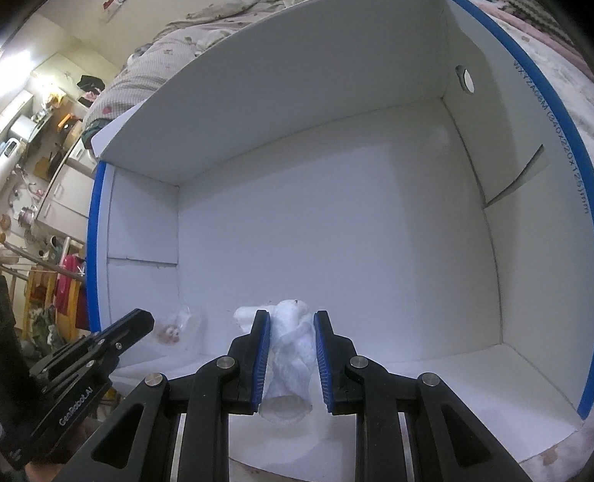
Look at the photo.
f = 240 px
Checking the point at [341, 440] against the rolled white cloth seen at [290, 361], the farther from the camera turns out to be the point at [341, 440].
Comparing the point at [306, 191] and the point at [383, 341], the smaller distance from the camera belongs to the point at [383, 341].
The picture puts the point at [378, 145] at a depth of 178 millimetres.
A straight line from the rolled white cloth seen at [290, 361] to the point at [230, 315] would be 135 millimetres long.
